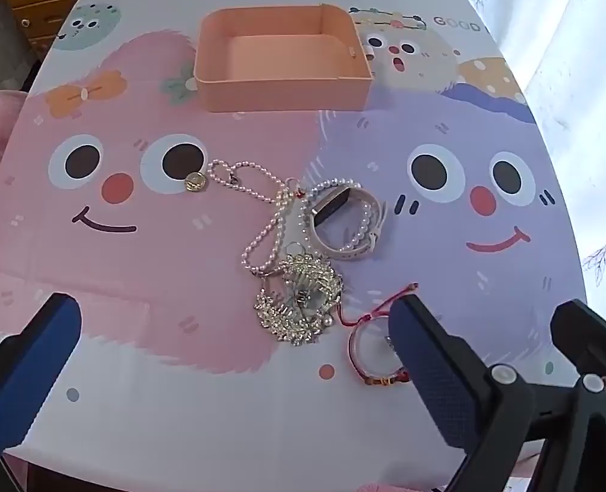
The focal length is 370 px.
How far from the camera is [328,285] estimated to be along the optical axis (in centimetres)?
30.3

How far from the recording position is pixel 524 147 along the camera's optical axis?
0.386m

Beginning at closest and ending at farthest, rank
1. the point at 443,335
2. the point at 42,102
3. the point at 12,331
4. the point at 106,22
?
the point at 443,335
the point at 12,331
the point at 42,102
the point at 106,22

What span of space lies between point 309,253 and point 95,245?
19.7cm

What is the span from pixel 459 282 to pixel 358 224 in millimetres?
112

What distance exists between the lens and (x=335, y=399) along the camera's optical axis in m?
0.285

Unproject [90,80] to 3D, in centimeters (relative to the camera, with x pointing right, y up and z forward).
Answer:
(-26.0, 20.0, 36.8)

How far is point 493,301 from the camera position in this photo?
322 millimetres

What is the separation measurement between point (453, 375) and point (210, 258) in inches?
10.19

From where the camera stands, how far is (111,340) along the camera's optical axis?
0.280 meters

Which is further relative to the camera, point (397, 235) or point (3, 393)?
point (397, 235)

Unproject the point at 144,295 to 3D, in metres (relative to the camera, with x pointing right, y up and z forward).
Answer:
(-0.134, -0.047, 0.296)

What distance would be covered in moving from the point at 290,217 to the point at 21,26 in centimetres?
133.8

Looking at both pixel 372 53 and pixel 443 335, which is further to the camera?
pixel 372 53

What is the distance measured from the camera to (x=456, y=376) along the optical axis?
3.23 inches

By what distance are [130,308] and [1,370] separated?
0.243 m

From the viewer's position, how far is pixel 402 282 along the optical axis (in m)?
0.321

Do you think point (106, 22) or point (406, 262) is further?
point (106, 22)

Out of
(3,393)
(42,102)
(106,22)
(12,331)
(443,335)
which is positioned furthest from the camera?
(106,22)

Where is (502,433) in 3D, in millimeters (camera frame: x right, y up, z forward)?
(42, -40, 61)

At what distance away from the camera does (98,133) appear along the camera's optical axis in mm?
343

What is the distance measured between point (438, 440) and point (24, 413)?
0.311 m

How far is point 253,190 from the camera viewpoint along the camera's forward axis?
0.338m
